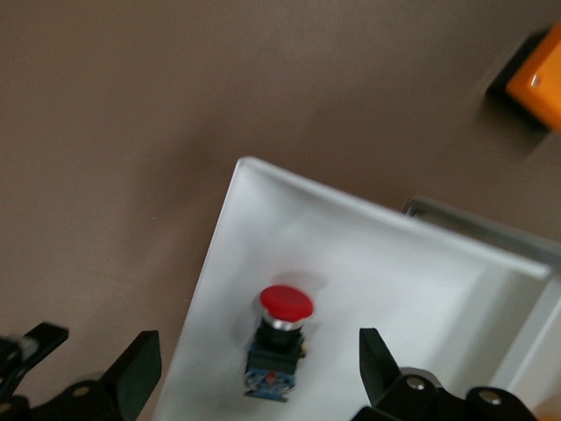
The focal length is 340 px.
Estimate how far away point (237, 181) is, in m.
0.234
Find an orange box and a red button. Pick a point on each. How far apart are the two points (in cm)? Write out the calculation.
Orange box: at (535, 87), depth: about 30.9 cm
Red button: at (285, 302), depth: about 24.3 cm
Difference across the image: about 29.2 cm
Depth difference = 30.9 - 24.3 = 6.6 cm
Distance = sqrt(difference across the image^2 + depth difference^2) = sqrt(29.2^2 + 6.6^2) = 29.9 cm
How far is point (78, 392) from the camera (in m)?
0.102
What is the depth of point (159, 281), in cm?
41.8
